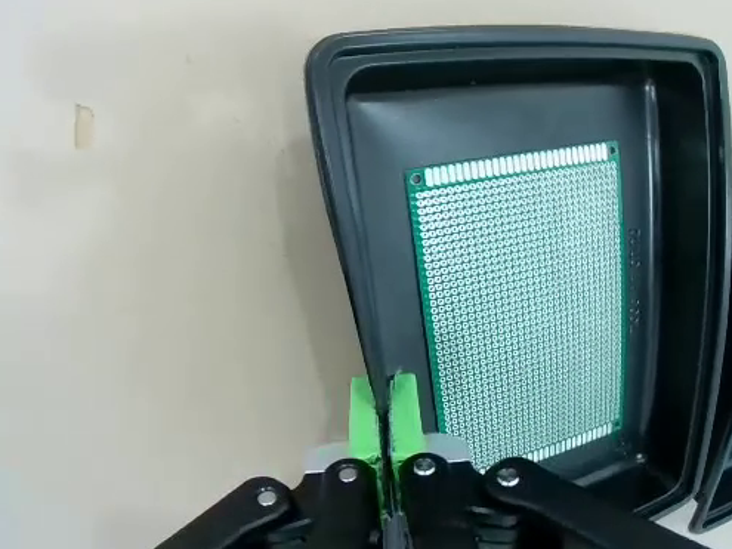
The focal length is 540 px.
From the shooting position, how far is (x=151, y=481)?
165mm

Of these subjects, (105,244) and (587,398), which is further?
(587,398)

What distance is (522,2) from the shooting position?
0.153m

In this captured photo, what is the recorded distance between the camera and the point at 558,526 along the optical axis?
8.5 centimetres

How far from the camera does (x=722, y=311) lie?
16.1cm

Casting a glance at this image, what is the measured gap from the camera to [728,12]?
169 millimetres

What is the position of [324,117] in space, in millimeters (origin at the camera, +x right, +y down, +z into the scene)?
(-10, -36, 120)

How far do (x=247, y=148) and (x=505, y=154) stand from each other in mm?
78

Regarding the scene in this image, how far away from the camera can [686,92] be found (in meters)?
0.148

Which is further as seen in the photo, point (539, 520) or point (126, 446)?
point (126, 446)

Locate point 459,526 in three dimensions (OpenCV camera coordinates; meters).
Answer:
(0.016, 0.045, 0.087)

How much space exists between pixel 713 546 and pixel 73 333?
0.355 m

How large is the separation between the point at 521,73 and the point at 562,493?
4.51 inches

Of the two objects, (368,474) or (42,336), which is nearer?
(368,474)

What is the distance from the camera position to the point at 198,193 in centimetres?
14.8

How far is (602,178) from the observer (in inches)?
6.54

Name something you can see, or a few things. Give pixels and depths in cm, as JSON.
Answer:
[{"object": "ESD tray", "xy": [518, 55], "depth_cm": 13.0}, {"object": "green BCB", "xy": [525, 299], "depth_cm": 17.1}]
